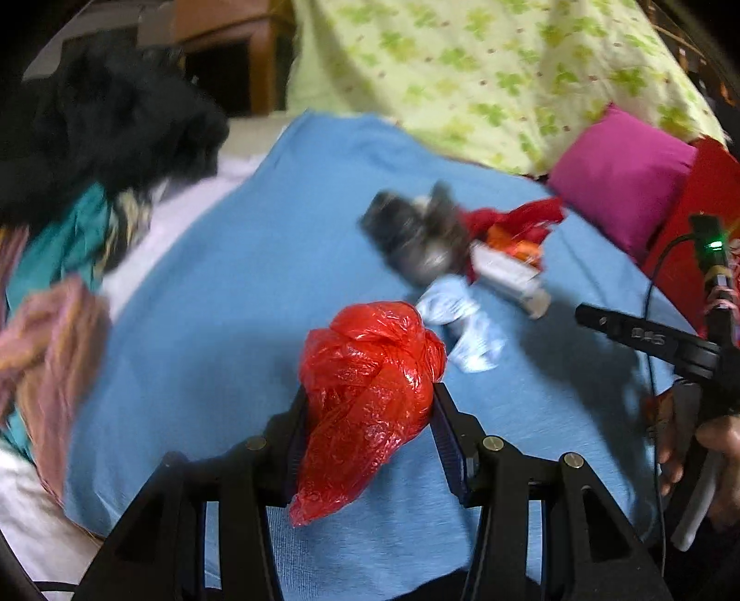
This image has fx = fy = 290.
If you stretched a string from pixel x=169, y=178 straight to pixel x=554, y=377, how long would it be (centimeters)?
roughly 63.3 cm
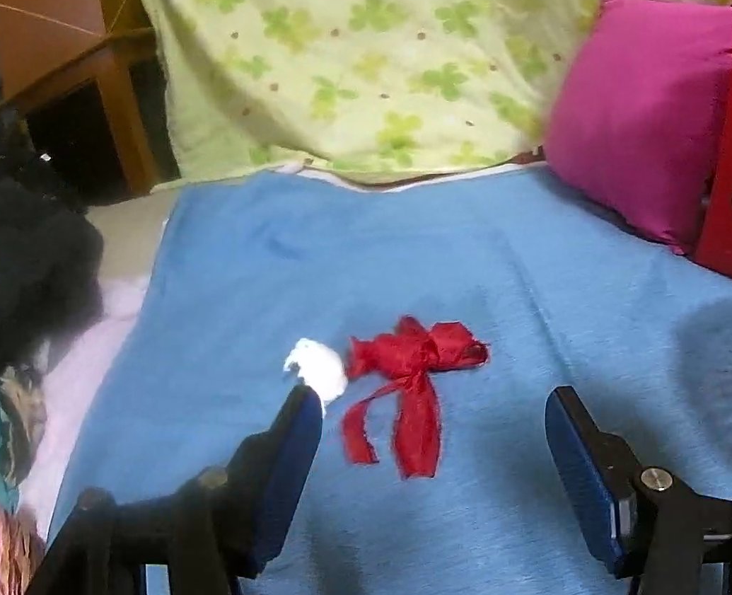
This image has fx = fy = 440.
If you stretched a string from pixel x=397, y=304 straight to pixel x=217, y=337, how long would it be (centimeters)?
roughly 21.8 cm
